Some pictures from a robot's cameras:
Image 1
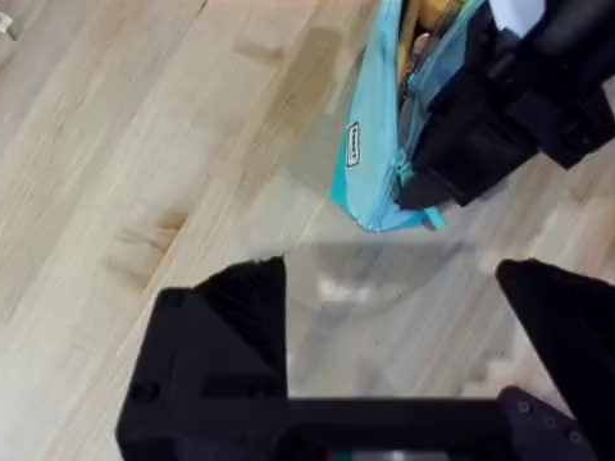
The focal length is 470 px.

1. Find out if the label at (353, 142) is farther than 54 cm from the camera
no
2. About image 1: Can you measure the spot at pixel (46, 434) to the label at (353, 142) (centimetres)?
35.1
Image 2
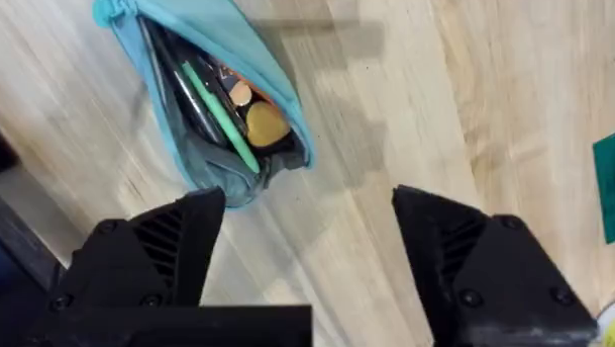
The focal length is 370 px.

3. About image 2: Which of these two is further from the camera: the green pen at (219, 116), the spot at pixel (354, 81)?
spot at pixel (354, 81)
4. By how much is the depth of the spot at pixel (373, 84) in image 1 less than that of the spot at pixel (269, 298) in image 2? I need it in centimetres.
13.1
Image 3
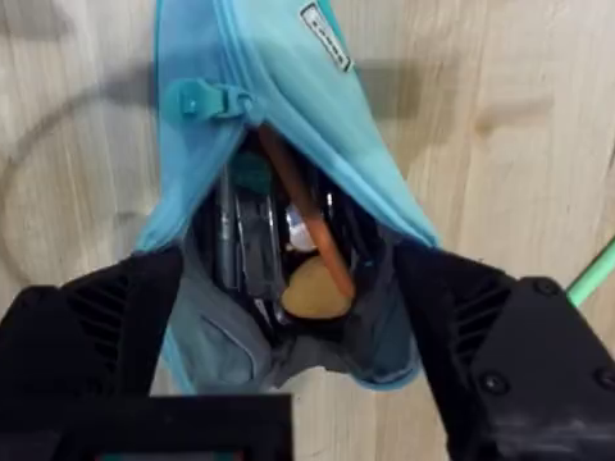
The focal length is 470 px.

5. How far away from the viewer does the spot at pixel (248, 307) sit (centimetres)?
25.9
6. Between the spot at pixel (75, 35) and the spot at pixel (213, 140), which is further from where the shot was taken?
spot at pixel (75, 35)
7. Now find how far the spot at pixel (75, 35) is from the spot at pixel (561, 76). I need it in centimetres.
26.4
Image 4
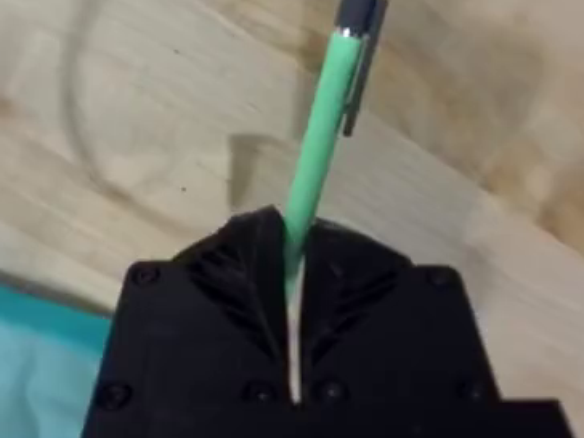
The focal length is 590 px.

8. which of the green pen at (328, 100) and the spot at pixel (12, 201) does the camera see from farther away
spot at pixel (12, 201)
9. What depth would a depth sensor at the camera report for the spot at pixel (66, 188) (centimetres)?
26.3
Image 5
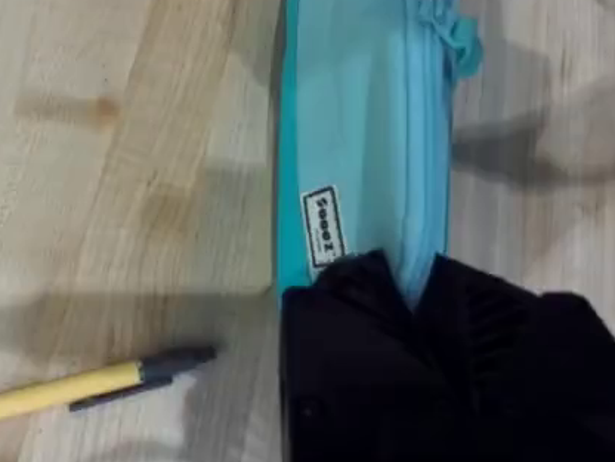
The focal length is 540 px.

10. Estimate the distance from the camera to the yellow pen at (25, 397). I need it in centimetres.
21.4
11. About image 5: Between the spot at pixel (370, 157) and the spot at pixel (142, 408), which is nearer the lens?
spot at pixel (370, 157)
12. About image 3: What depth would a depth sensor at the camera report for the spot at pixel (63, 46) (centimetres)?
23.1
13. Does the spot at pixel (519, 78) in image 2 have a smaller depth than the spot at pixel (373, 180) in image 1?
no
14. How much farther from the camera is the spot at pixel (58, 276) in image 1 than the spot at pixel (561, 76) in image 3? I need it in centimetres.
12.8
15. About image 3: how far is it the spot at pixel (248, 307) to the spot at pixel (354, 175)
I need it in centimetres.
10.4
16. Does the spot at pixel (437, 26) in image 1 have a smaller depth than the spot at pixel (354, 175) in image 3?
no
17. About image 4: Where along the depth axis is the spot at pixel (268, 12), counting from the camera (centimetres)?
22.9
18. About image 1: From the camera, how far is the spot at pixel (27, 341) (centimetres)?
39.4
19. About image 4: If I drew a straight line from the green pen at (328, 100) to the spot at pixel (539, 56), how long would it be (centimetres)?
11.5
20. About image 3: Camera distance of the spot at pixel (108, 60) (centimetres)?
23.6
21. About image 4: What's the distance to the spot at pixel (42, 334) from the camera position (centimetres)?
26.9
